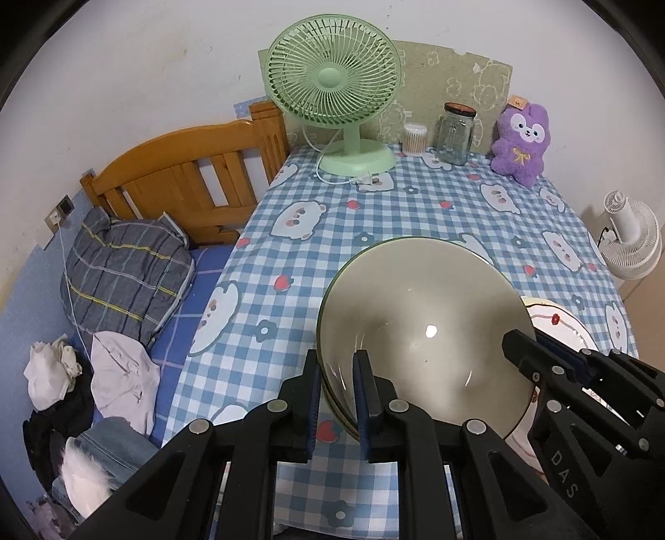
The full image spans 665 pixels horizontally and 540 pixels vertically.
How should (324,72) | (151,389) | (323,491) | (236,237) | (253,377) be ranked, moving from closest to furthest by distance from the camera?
(323,491)
(253,377)
(324,72)
(151,389)
(236,237)

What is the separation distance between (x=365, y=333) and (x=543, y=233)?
1.437ft

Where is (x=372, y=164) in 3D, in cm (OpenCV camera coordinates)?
(7.3, -25.2, 46.5)

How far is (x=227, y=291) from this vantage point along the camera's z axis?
317 mm

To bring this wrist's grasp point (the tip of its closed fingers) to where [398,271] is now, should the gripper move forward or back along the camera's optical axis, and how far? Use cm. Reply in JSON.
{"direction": "forward", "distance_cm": 2.3}

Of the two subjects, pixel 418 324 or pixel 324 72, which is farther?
pixel 324 72

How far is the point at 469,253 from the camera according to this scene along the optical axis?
14.2 centimetres

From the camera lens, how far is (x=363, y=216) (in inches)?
15.36

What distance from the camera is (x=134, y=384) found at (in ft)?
1.715

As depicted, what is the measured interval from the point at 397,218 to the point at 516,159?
364mm

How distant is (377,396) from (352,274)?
73 mm

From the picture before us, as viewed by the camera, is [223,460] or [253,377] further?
[253,377]

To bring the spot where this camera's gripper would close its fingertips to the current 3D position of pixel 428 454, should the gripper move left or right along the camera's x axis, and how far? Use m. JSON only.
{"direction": "right", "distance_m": 0.024}

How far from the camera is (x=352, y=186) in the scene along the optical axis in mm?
445

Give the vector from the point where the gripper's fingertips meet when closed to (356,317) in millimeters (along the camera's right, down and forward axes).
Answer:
(12, -20, 14)

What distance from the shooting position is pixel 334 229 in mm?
375

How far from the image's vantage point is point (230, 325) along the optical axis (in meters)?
0.289

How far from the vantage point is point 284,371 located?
0.831 ft

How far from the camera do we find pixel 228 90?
45.4 centimetres

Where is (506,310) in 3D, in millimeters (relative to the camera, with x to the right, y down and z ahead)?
(105, 12, 132)

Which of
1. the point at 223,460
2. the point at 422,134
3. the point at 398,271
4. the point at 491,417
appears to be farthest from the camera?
the point at 422,134

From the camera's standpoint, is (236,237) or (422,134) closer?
(422,134)

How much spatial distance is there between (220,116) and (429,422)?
75.3 centimetres

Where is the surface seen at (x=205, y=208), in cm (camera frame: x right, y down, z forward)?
(-44.4, -28.0, 76.2)

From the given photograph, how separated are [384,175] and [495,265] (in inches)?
10.80

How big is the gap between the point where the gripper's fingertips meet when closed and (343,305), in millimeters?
27

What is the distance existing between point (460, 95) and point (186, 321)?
0.947 meters
